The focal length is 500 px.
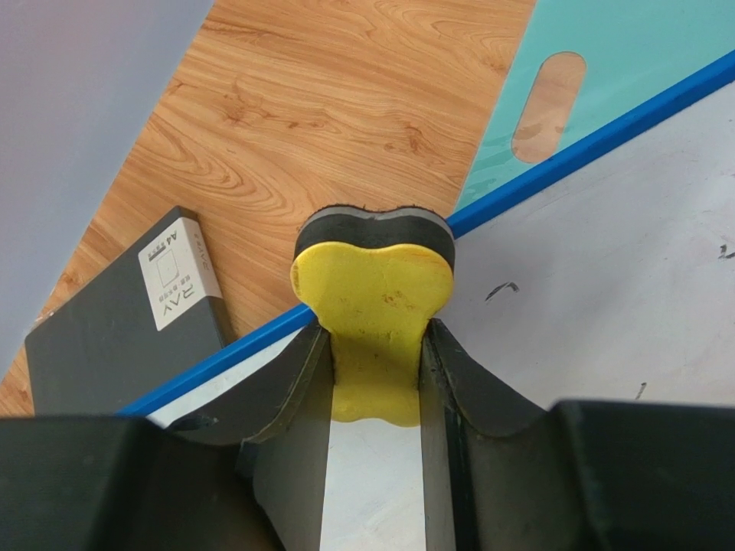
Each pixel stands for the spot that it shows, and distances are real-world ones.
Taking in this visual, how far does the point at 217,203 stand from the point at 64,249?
217 mm

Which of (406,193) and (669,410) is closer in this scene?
(669,410)

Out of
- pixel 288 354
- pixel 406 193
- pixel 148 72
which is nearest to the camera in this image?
pixel 288 354

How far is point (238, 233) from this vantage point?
41.8 centimetres

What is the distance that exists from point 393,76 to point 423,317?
1.045ft

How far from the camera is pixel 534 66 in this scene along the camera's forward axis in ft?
1.122

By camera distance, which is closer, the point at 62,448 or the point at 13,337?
the point at 62,448

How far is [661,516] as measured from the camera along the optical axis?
0.096 feet

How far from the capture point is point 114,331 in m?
0.437

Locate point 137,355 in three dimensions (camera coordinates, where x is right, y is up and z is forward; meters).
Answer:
(-0.194, -0.068, 0.418)

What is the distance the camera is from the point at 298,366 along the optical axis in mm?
106

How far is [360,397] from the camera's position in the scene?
0.137m

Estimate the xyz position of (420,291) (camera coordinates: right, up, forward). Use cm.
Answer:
(1.2, -0.4, 11.4)

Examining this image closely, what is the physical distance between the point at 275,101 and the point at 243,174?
0.071m

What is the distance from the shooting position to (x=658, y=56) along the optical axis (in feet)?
1.013

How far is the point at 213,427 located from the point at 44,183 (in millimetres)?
529

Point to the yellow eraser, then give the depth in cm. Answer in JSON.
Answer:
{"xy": [373, 288], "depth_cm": 11.5}

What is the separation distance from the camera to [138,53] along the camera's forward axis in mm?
507
